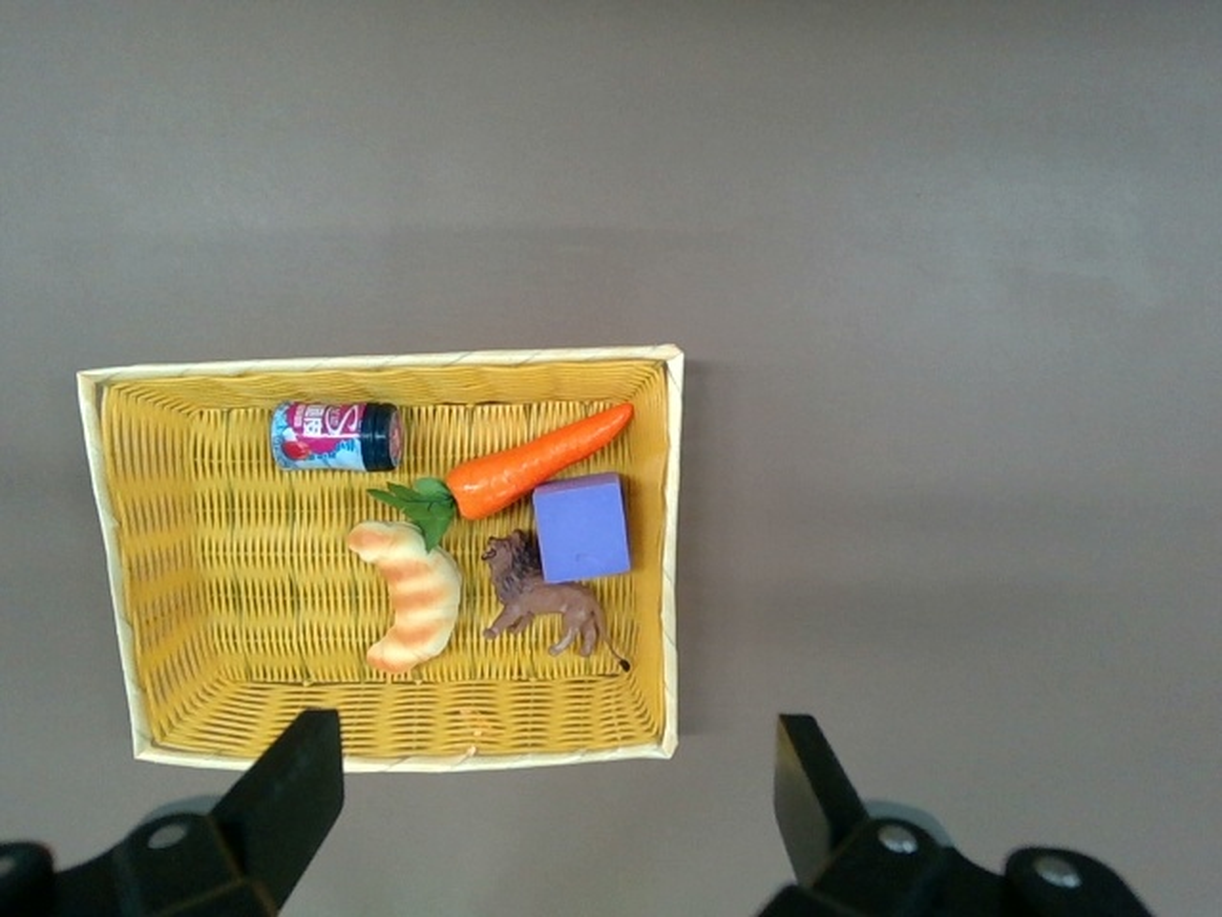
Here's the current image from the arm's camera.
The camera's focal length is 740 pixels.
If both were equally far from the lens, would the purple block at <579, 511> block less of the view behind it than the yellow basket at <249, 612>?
yes

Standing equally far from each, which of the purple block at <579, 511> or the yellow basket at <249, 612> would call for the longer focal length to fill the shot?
the purple block

